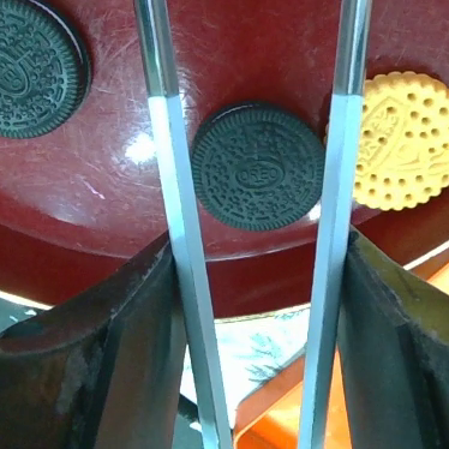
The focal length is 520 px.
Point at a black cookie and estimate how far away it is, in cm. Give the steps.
Location: (257, 149)
Endpoints: (257, 103), (257, 229)
Apparent size = 229 − 103 = 126 px
Physical size ≈ 4.3 cm
Depth = focal length × physical size / apparent size = 520 × 4.3 / 126 = 17.7 cm
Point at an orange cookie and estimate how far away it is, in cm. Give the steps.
Location: (413, 145)
Endpoints: (407, 207), (421, 73)
Apparent size = √((421 − 407)² + (207 − 73)²) = 135 px
Physical size ≈ 4.6 cm
Depth = focal length × physical size / apparent size = 520 × 4.6 / 135 = 17.7 cm
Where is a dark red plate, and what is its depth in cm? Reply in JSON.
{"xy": [24, 214], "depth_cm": 19.2}
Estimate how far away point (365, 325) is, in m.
0.099
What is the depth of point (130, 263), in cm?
10.8
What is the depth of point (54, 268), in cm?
18.9
